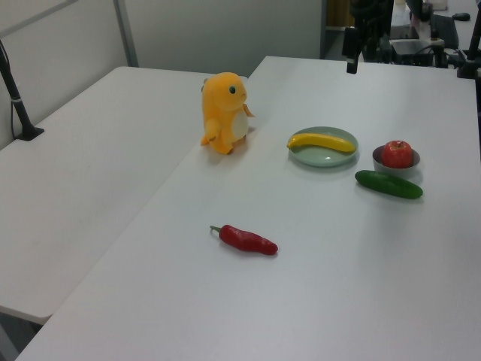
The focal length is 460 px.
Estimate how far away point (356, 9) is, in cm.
93.2
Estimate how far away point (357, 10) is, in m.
0.932
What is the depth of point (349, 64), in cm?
98.0
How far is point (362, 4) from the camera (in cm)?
91.9
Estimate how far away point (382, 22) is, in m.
1.010
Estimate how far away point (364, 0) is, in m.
0.913
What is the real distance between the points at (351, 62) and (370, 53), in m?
0.099
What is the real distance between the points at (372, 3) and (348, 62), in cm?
12.4
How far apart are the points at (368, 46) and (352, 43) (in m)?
0.124
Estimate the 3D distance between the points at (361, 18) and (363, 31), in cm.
2.7
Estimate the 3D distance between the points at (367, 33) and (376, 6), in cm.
5.8
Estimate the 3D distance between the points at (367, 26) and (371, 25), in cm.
2.3
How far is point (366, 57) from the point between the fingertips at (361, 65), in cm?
4.4
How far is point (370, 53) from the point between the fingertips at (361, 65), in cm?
4.6
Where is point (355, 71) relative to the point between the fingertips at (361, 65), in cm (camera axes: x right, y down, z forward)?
-2.2, 2.3, -3.9
